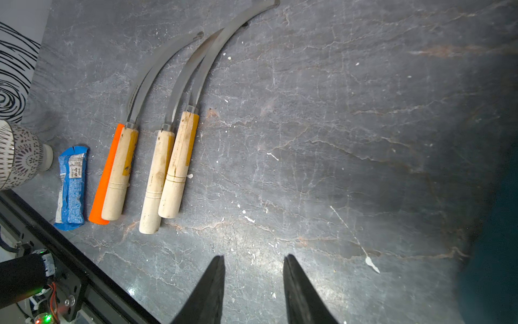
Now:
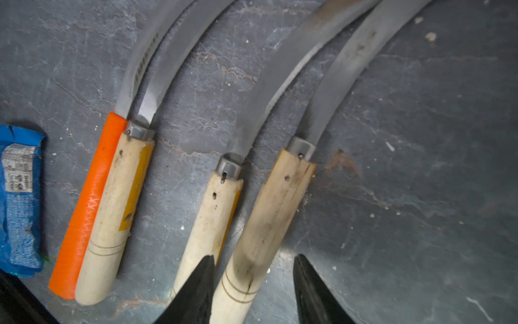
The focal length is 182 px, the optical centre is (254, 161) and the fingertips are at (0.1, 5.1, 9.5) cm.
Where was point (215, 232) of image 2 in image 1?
[161, 155]
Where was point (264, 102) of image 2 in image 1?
[175, 97]
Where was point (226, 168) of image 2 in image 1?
[164, 126]
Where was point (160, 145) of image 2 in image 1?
[141, 133]
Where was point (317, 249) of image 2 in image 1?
[209, 156]
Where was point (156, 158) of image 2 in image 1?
[139, 140]
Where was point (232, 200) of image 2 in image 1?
[167, 139]
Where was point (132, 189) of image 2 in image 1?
[128, 152]
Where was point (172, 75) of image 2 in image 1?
[143, 99]
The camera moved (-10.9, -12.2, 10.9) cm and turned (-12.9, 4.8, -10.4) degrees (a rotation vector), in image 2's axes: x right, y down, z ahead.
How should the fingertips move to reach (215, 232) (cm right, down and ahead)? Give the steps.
In image 1: (161, 155)
Lens distortion: small
Without the rotation = (161, 155) rotated by (12.9, -4.8, 10.4) degrees = (143, 92)
Shift in y = 92 - 232 = -140 px
Pixels from centre = 92 - 161 = -69 px
Depth = (focal length · move down - pixels from centre · move ahead) / shift = (182 · (-12.2) - (-69) · 10.9) / (-140) = (-2220.4 - (-752.1)) / (-140) = -1468.3 / (-140) = 10.5 cm
Right of the camera ≈ -2.2 cm
Down from the camera ≈ 3.8 cm
Offset = (right, down, depth) - fingertips = (-2.2, 3.8, 10.5) - (0.1, 5.1, 9.5) = (-2.3, -1.3, 1.0) cm
Between the fingers? maybe
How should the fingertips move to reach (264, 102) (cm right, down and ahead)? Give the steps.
In image 1: (175, 97)
Lens distortion: small
Without the rotation = (175, 97) rotated by (12.9, -4.8, 10.4) degrees = (164, 24)
Shift in x = 164 - 264 = -100 px
Pixels from centre = 164 - 254 = -90 px
Depth = (focal length · move right - pixels from centre · move ahead) / shift = (182 · (-10.9) - (-90) · 10.9) / (-100) = (-1983.8 - (-981)) / (-100) = -1002.8 / (-100) = 10.0 cm
Right of the camera ≈ 0.6 cm
Down from the camera ≈ -3.0 cm
Offset = (right, down, depth) - fingertips = (0.6, -3.0, 10.0) - (0.1, 5.1, 9.5) = (0.5, -8.1, 0.5) cm
Between the fingers? no
